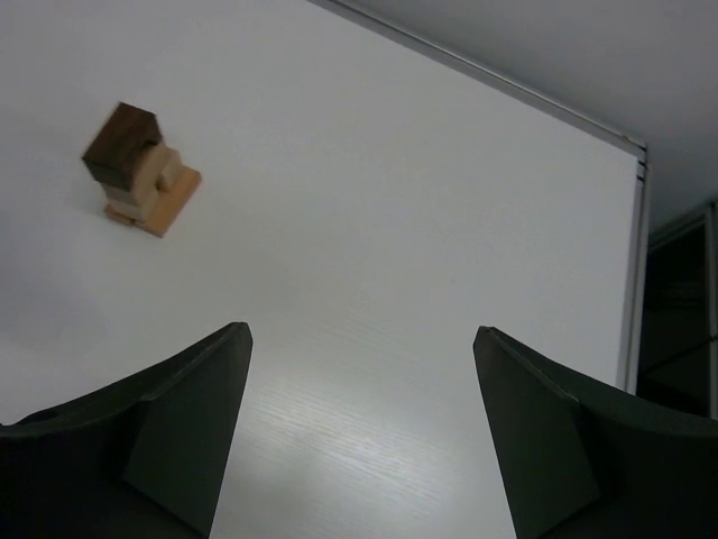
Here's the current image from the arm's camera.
Operator: If the image centre were the origin and the x-axis pointed right, would the wood block tower's x value be positive or negative?
Robot: negative
Operator: To separate the wood block tower from the gripper, is it good advice to move the wood block tower toward the camera image's left?
Robot: yes
